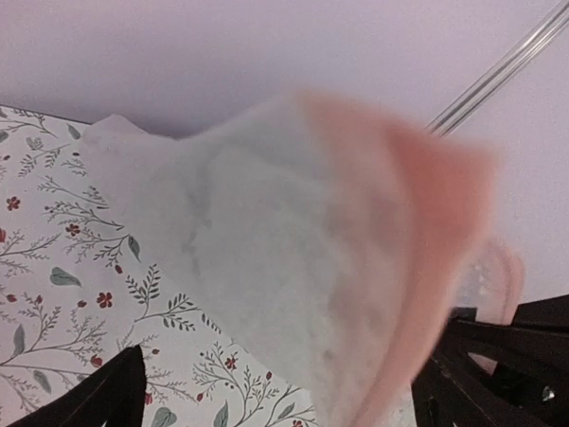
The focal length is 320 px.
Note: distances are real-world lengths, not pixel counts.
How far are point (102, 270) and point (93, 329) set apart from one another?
0.062 metres

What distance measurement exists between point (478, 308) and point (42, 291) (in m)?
0.324

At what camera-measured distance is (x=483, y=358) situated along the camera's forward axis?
10.9cm

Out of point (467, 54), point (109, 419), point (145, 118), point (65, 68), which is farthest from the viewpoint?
point (467, 54)

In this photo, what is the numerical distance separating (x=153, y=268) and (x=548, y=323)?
33.0cm

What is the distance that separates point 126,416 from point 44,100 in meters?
0.412

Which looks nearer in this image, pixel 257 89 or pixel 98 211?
pixel 98 211

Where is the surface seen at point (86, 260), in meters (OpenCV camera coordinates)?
(-0.195, 0.048, 0.277)

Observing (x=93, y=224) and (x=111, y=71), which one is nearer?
(x=93, y=224)

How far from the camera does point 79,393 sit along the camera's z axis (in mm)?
62

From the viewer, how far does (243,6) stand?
0.312 metres

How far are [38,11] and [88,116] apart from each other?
164 millimetres

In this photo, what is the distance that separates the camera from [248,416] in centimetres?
28.5

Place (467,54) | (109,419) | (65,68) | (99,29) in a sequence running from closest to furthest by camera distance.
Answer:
(109,419) → (99,29) → (65,68) → (467,54)

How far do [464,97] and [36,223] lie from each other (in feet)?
2.264

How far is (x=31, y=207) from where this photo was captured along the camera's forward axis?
0.862ft

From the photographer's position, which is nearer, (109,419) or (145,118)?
(109,419)

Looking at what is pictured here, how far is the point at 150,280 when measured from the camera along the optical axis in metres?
0.308

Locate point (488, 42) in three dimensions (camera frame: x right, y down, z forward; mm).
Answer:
(351, -291, 424)

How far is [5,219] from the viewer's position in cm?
23.8

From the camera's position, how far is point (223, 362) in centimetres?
30.5

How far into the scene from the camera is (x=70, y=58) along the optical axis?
0.291 meters

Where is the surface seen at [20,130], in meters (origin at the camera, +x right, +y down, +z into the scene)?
(-0.318, -0.099, 0.290)
